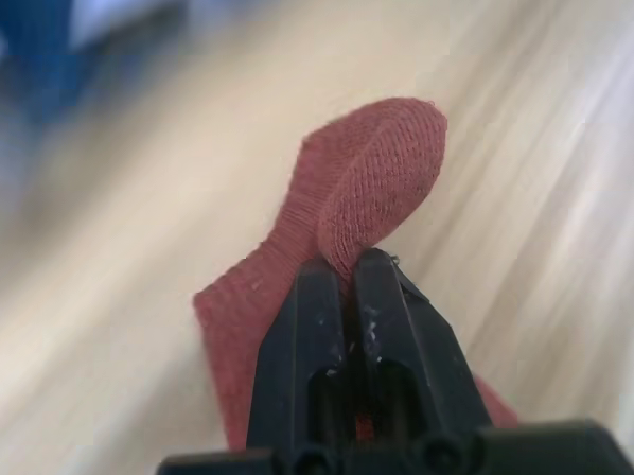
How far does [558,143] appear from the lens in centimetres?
19.2

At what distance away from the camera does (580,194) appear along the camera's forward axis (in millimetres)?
183

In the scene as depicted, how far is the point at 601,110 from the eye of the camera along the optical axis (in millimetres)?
201

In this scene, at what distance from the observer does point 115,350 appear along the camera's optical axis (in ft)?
0.433

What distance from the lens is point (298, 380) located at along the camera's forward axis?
0.204 ft

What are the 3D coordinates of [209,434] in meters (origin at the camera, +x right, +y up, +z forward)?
(-0.032, -0.059, 0.124)

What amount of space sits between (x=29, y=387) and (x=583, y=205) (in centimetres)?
21.7

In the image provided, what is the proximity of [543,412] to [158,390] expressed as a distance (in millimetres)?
128

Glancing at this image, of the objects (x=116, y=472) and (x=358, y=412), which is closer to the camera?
(x=358, y=412)

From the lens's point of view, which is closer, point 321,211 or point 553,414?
point 321,211

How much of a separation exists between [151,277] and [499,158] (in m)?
0.153

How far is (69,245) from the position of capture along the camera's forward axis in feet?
0.480

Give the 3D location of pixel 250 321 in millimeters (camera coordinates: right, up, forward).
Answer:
(-16, -20, 100)

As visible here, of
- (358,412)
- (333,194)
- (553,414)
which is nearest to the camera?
(358,412)

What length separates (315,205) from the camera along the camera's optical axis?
0.339 ft

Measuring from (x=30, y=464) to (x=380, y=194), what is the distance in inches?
4.70

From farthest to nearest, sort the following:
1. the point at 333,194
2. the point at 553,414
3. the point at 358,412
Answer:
the point at 553,414
the point at 333,194
the point at 358,412

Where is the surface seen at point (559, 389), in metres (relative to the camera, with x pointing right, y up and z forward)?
(0.086, -0.054, 0.148)

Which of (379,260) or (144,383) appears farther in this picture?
(144,383)

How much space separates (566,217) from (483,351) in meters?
0.073

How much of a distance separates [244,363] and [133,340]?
5.8cm

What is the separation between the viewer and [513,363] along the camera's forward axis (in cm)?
15.0

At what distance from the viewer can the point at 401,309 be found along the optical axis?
7.0cm
